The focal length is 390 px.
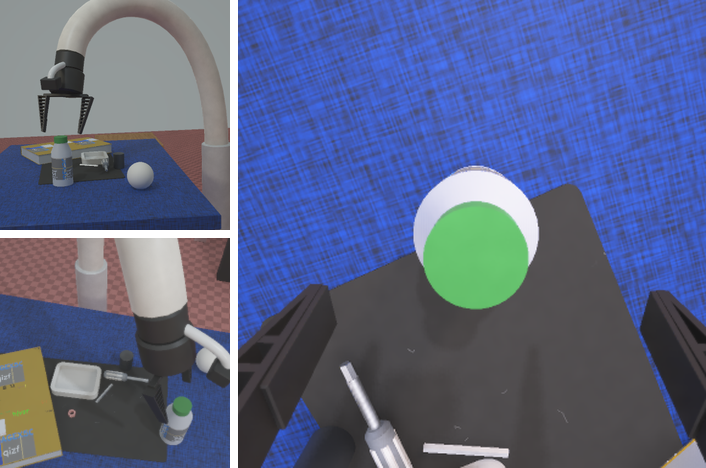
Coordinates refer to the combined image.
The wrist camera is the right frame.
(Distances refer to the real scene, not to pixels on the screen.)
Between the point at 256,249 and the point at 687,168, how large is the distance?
24.6cm

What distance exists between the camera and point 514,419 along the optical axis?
0.242m

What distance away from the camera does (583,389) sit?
23.7 centimetres

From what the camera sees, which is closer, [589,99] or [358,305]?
[589,99]

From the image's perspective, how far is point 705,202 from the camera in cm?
21.5

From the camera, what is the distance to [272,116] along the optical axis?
209 millimetres

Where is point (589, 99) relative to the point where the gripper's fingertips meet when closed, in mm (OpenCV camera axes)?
(59, -92, 100)

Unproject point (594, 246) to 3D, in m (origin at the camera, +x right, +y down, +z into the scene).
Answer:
(0.070, 0.007, 0.219)

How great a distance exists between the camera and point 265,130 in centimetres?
21.0

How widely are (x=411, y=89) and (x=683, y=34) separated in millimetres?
145

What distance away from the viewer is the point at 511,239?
0.108m

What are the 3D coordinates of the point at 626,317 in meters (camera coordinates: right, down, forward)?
(0.092, 0.050, 0.228)

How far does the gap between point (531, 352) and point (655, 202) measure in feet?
0.373

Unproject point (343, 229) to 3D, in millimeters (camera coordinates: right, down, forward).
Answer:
(-72, -2, 221)

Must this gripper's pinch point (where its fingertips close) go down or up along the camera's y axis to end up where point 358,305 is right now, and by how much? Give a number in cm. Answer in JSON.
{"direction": "down", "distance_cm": 2.1}

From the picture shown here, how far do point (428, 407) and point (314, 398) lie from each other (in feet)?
0.229

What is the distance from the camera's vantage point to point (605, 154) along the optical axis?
211mm

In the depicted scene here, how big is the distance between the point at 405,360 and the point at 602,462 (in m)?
0.145

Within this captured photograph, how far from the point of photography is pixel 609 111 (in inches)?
8.11

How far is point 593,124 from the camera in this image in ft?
0.681

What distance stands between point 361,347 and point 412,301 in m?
0.043

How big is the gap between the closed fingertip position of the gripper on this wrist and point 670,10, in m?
0.189
